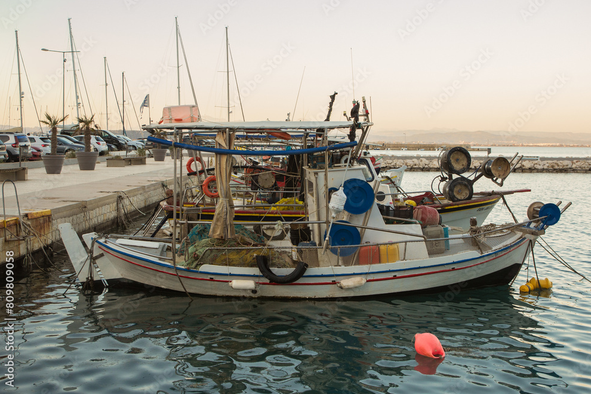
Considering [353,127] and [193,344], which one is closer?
[193,344]

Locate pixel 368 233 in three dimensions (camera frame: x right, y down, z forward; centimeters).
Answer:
(135, 67, 882)

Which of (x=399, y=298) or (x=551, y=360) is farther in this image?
(x=399, y=298)

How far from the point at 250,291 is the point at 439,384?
359 cm

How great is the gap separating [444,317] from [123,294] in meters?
5.81

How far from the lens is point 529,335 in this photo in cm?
754

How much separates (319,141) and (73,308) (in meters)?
6.06

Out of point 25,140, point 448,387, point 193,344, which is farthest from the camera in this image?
point 25,140

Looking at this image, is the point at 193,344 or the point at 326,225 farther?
the point at 326,225

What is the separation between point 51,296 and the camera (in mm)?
8925

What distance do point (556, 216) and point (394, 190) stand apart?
8.84 m

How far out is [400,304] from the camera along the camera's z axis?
8.57m

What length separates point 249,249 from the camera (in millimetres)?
8461

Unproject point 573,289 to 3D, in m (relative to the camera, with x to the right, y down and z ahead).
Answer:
(5.79, 1.93, 9.89)

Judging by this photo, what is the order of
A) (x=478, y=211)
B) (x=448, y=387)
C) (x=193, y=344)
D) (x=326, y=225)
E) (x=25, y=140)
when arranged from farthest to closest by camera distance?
(x=25, y=140) > (x=478, y=211) > (x=326, y=225) > (x=193, y=344) > (x=448, y=387)

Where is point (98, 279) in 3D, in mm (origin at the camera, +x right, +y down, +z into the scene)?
(-3804, 1594, 9168)

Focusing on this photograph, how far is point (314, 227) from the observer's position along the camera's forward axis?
924 cm

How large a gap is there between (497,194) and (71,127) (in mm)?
39555

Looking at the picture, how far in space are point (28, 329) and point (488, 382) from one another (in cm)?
672

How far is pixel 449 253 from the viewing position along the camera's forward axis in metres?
9.17

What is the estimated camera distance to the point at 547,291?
976cm

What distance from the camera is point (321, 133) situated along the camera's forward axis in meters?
10.1

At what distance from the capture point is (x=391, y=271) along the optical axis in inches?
331
